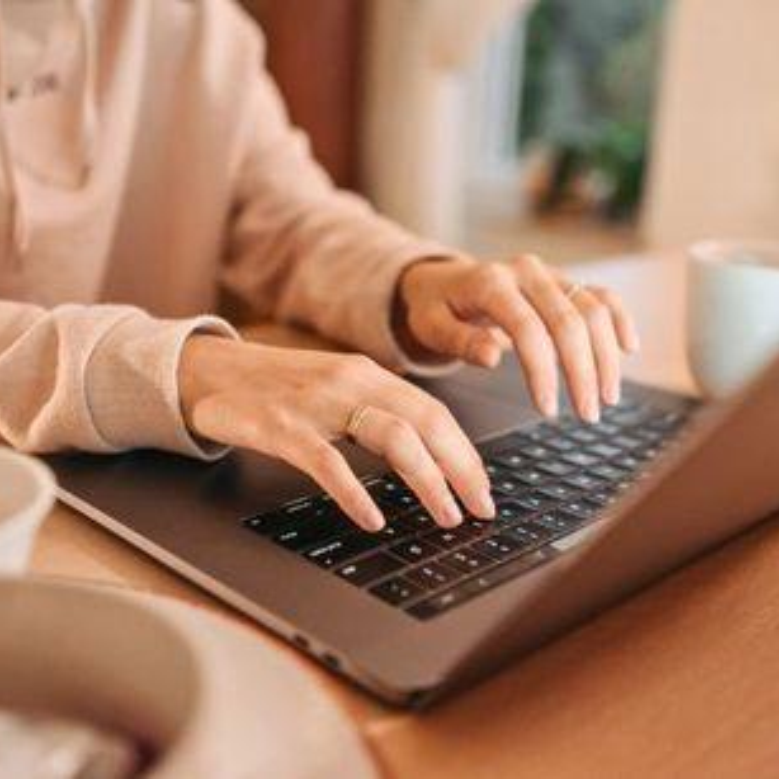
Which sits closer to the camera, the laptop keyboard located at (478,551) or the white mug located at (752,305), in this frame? It's the laptop keyboard.
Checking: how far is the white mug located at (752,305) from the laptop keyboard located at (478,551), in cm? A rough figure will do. roughly 35 cm
